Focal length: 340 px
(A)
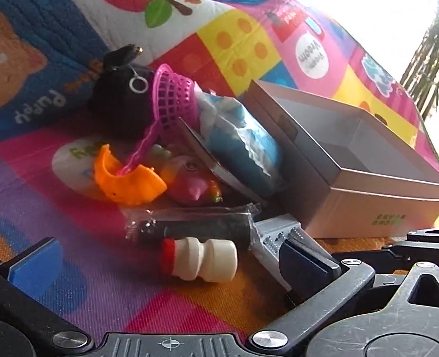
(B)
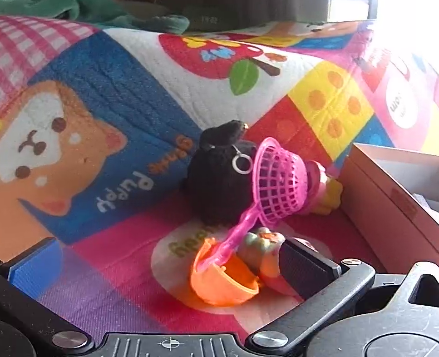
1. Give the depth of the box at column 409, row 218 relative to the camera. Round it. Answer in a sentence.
Relative to the camera, the box at column 409, row 218 sits at a depth of 26 centimetres.
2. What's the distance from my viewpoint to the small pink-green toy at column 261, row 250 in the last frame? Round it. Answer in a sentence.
The z-distance from the camera to the small pink-green toy at column 261, row 250 in the last frame is 23 centimetres.
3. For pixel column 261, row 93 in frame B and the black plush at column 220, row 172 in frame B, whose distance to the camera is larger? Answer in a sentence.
Depth comparison of pixel column 261, row 93 in frame B and the black plush at column 220, row 172 in frame B: the farther is pixel column 261, row 93 in frame B.
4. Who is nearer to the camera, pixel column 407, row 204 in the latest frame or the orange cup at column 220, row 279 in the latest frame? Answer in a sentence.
Comparing how far pixel column 407, row 204 in the latest frame and the orange cup at column 220, row 279 in the latest frame are from the camera, the nearer is the orange cup at column 220, row 279 in the latest frame.
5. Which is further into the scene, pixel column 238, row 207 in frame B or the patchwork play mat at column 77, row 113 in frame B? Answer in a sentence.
For pixel column 238, row 207 in frame B versus the patchwork play mat at column 77, row 113 in frame B, the deeper object is the patchwork play mat at column 77, row 113 in frame B.
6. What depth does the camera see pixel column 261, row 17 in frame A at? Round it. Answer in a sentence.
In camera coordinates, pixel column 261, row 17 in frame A has a depth of 44 centimetres.
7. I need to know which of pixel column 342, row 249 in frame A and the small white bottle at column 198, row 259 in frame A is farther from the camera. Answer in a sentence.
Given pixel column 342, row 249 in frame A and the small white bottle at column 198, row 259 in frame A, the farther one from the lens is pixel column 342, row 249 in frame A.
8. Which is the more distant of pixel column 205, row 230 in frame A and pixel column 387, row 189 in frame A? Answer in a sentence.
Seen from the camera, of pixel column 205, row 230 in frame A and pixel column 387, row 189 in frame A the further one is pixel column 387, row 189 in frame A.
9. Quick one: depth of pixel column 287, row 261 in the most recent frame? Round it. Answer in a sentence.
The estimated depth of pixel column 287, row 261 in the most recent frame from the camera is 13 centimetres.
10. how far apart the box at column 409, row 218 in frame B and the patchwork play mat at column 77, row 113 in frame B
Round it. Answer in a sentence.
Going straight from the box at column 409, row 218 in frame B to the patchwork play mat at column 77, row 113 in frame B covers 33 centimetres.
